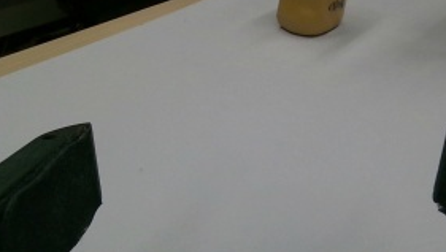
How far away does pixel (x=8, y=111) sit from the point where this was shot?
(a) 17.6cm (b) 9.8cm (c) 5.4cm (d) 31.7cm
d
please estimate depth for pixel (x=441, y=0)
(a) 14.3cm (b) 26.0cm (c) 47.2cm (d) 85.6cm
c
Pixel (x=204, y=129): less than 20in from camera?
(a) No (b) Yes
b
